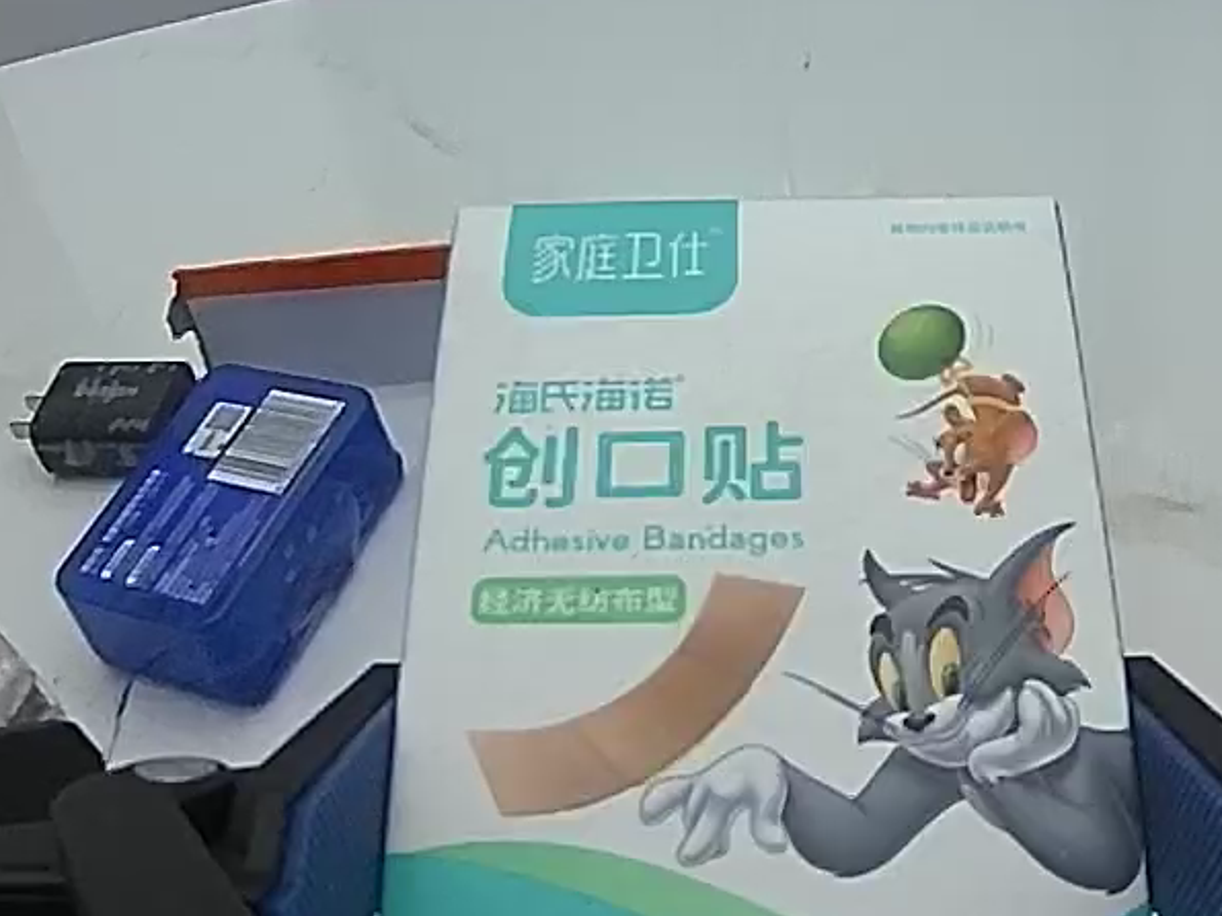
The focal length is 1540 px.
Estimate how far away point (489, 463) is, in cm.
14.0
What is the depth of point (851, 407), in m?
0.143
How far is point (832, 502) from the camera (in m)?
0.137
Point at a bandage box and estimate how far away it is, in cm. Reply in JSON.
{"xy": [754, 652], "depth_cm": 12.8}
